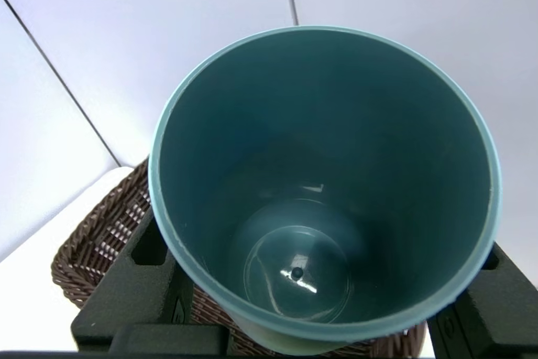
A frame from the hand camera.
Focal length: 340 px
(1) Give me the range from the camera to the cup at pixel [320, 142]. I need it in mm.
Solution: Around 127 millimetres
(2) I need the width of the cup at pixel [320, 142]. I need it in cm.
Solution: Around 7.2 centimetres
